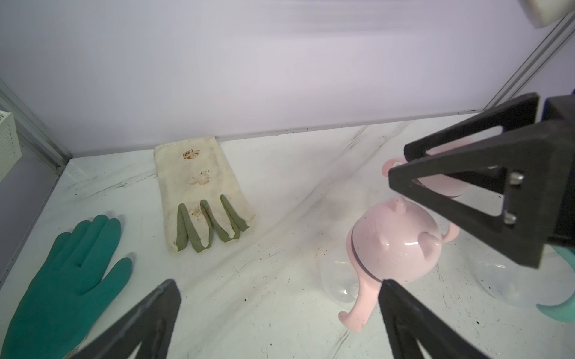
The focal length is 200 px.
> Give me the width of the stained cream glove, please.
[a] 140mm
[b] 197mm
[c] 277mm
[a]
> Of the stained cream glove and the eared dome cap, which lies nearer to the camera?
[a] the stained cream glove
[b] the eared dome cap
[b]
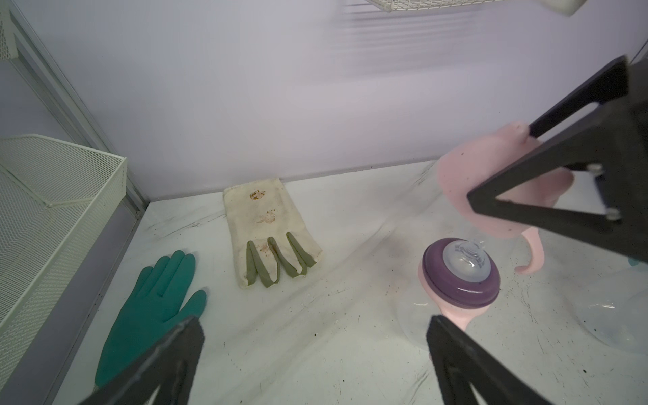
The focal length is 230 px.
> Give me the width of the cream glove, please.
[a] 139mm
[b] 277mm
[c] 1098mm
[d] 552mm
[a]
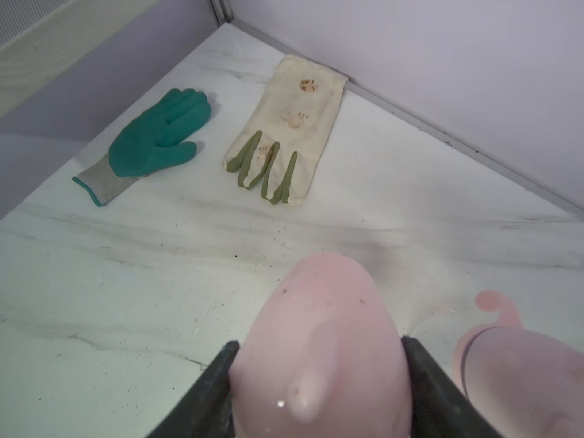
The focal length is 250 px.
> Give me the width of the cream fabric glove at (292, 129), please.
[a] 67mm
[b] 137mm
[c] 279mm
[b]
